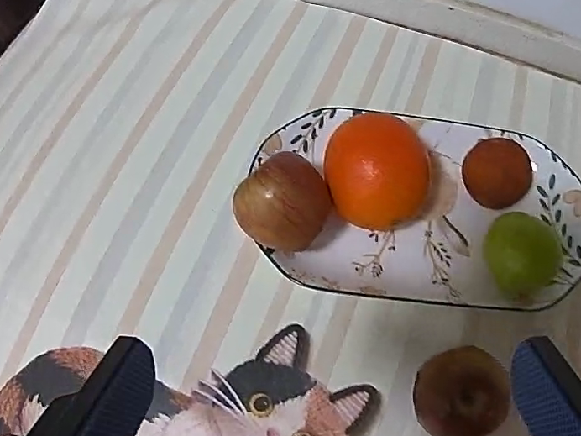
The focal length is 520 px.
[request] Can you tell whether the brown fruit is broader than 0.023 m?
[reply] yes
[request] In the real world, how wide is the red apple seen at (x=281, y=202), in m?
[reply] 0.063 m
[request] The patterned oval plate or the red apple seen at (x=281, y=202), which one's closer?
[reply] the red apple
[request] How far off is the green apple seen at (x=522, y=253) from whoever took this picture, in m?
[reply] 0.339 m
